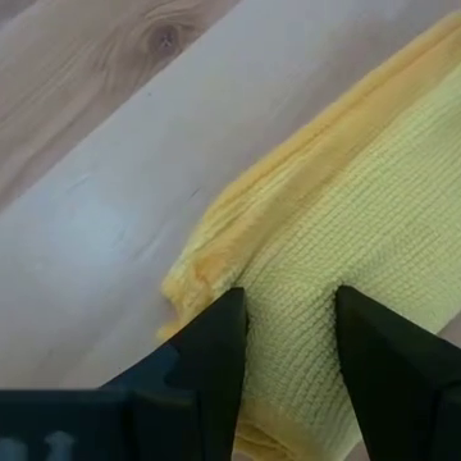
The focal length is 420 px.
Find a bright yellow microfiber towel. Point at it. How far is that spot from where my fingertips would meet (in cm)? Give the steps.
Where the fingertips would meet: pixel (285, 307), depth ≈ 11.0 cm
Bright yellow microfiber towel: pixel (389, 205), depth ≈ 12.0 cm
Forward = object depth − fingertip depth = 12.0 − 11.0 = 1.0 cm
Right of the fingertips ≈ 3.1 cm
Down from the fingertips ≈ -2.8 cm
Total distance = √(forward² + right² + down²) = √(1.0² + 3.1² + (-2.8)²) = 4.3 cm
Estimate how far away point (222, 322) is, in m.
0.083
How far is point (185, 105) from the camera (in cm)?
13.2
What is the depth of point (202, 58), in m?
0.135
